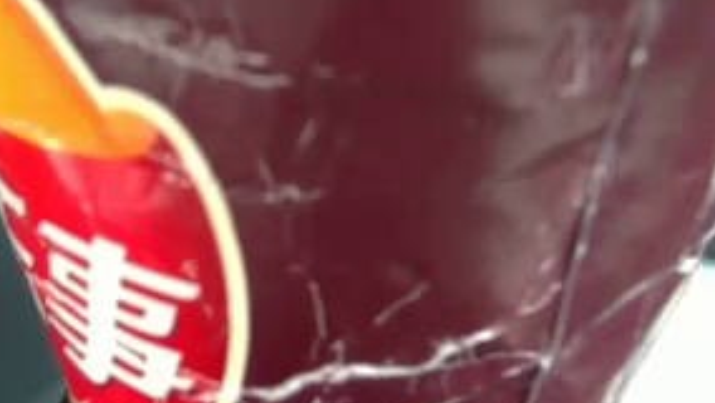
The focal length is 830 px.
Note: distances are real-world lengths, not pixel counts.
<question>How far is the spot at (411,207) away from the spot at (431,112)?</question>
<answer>0.5 centimeters</answer>
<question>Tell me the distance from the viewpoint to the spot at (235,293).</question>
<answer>4.6 centimeters</answer>
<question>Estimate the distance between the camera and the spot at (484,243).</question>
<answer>4.6 centimeters</answer>
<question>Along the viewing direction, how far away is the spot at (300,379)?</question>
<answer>5.0 centimeters</answer>
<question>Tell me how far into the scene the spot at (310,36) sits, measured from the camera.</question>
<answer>3.8 centimeters</answer>
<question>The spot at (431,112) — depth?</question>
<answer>4.1 centimeters</answer>
